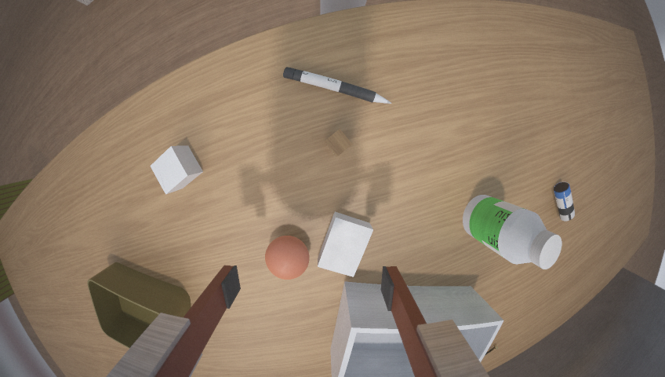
(1) From where this photo was taken, how far away is the surface at column 450, row 315? Measure in mm. Roughly is fine. Tell me briefly.
Solution: About 210 mm from the camera.
(2) How far from the camera would you say the surface at column 158, row 137 is? Measure in mm. Roughly is fine. Tell me briefly.
Solution: Close to 229 mm.
(3) which is nearer, the bottle near column 511, row 232 or the surface at column 122, row 105
Tell me briefly.
Solution: The bottle near column 511, row 232, I think.
(4) How far is the bin near column 389, row 349 located from the pen near column 333, row 85? Measure in mm. Roughly is fine. Tell me briefly.
Solution: approx 322 mm
(5) depth from camera for the block near column 344, row 244
Measure in mm. Roughly is fine. Tell me briefly.
Solution: It's about 233 mm away.
(6) camera to the cube near column 176, row 168 distance pls
Measure in mm. Roughly is fine. Tell me briefly.
Solution: 203 mm from the camera.
(7) Is the pen near column 333, row 85 more than 100 mm from where the picture was taken? Answer yes or no.
Solution: Yes.
